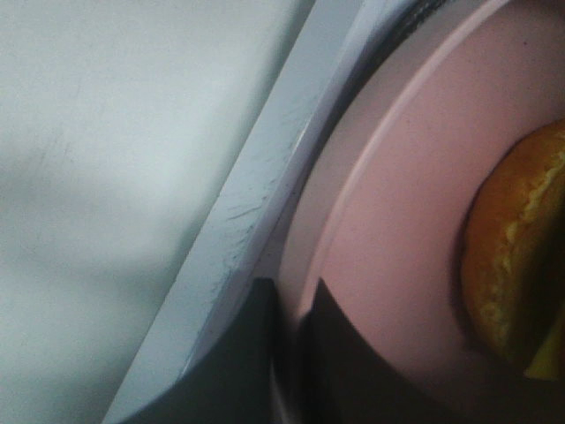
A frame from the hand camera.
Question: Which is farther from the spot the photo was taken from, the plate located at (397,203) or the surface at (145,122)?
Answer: the surface at (145,122)

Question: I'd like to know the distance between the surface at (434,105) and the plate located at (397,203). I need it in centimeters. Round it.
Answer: 3 cm

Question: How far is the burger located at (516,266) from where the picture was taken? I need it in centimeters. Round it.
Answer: 13 cm

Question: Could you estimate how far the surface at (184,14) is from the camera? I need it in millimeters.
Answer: 155 mm

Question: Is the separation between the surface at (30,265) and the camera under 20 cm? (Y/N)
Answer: Y

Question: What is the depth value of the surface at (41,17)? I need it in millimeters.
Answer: 131 mm

